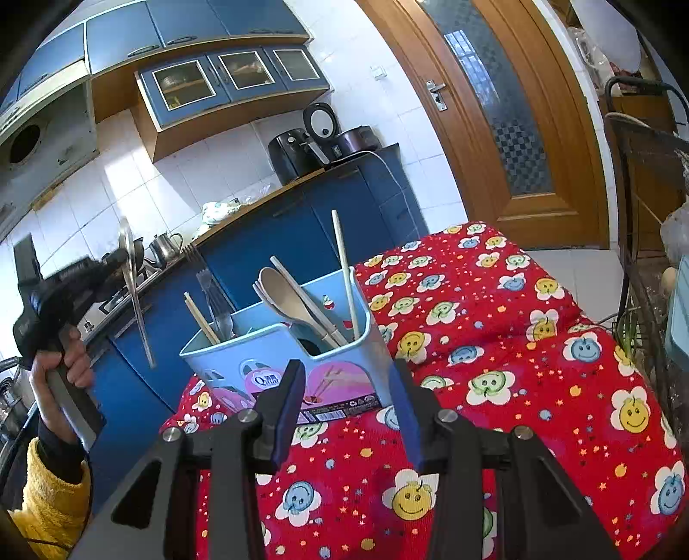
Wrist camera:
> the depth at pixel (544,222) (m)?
1.048
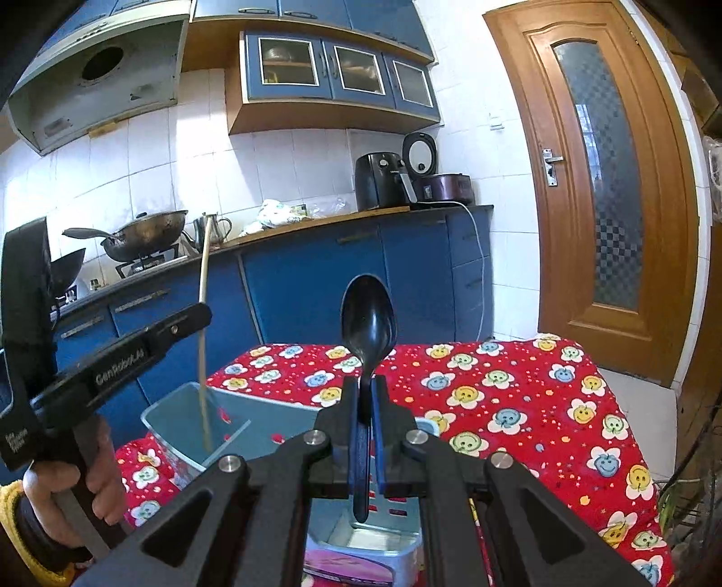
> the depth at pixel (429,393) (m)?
0.297
